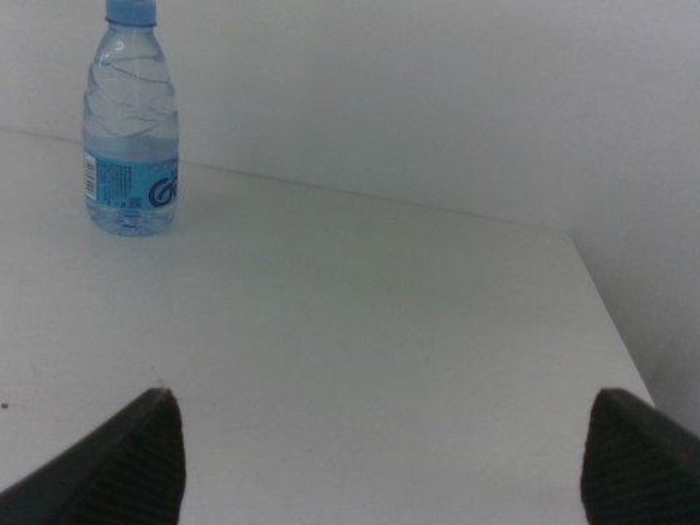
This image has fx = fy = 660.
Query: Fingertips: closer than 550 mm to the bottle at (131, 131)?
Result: Yes
